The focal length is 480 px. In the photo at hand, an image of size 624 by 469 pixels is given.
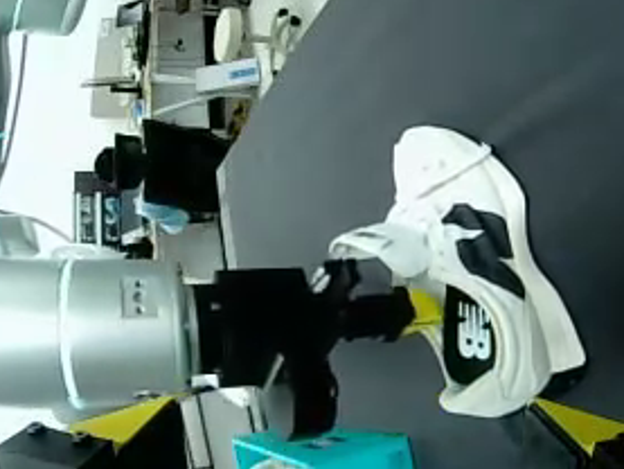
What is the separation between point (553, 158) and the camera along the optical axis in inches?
14.29

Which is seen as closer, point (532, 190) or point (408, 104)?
point (532, 190)

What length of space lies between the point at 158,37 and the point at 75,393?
3617 millimetres

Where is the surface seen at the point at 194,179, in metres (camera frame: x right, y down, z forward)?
(-0.616, -0.286, 2.434)

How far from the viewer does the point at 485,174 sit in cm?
39.6

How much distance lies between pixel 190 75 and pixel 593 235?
3.410 meters

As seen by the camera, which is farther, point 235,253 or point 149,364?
point 235,253

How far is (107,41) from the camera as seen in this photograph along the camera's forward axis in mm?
3511

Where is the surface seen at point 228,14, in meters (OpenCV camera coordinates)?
(-0.492, -1.238, 2.474)

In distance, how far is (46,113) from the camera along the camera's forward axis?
10.577 ft

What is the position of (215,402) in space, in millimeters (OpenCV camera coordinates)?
(-706, 1193, 3210)

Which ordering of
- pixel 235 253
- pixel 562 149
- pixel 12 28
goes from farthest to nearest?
pixel 235 253, pixel 12 28, pixel 562 149

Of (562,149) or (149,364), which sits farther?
(562,149)

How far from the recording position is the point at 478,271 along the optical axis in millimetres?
351

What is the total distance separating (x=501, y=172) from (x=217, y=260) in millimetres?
3240

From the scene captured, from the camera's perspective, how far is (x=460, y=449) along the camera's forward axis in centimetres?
47.4

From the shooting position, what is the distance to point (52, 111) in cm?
325.2

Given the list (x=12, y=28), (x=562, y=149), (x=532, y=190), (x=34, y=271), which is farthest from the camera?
(x=12, y=28)

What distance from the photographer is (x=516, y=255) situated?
0.373 meters

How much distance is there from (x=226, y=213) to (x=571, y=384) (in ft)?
3.289

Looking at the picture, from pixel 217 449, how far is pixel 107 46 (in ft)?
10.743

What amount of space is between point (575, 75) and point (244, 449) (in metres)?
0.790

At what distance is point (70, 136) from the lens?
10.752 ft
